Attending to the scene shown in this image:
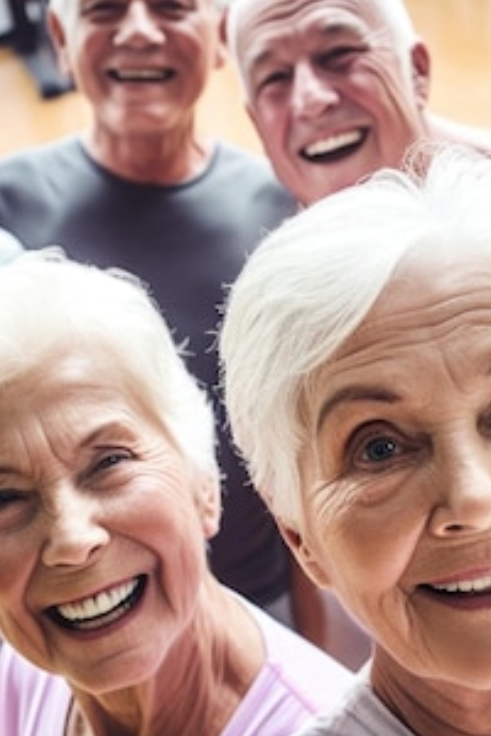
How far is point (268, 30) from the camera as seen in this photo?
197cm

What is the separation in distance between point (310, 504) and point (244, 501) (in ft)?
3.03

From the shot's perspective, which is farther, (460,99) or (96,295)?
(460,99)

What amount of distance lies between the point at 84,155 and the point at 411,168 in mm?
1273

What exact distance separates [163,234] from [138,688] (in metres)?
1.04

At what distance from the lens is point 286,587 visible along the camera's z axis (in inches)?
78.4

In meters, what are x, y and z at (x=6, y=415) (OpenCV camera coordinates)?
(-0.26, 0.05, 1.27)

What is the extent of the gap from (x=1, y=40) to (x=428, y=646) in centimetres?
853

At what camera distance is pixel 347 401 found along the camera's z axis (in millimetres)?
916

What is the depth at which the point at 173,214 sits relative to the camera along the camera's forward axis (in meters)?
2.14

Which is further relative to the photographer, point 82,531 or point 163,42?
point 163,42

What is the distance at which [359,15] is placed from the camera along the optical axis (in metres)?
1.96

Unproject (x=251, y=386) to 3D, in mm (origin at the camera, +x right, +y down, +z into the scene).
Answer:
(5, 17, 991)

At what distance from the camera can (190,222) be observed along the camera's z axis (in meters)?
2.13

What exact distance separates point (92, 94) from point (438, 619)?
63.6 inches

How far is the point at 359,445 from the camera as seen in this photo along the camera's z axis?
3.01ft

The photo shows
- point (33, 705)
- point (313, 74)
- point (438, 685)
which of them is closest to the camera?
point (438, 685)

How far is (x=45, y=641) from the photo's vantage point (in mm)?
1248

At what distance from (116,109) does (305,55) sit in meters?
0.41

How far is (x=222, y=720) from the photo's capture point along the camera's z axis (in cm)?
124

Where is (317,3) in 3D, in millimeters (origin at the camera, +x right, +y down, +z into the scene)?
(119, -589, 1952)

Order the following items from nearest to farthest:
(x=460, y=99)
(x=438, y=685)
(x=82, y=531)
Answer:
(x=438, y=685)
(x=82, y=531)
(x=460, y=99)

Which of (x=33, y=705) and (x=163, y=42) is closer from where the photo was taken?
(x=33, y=705)
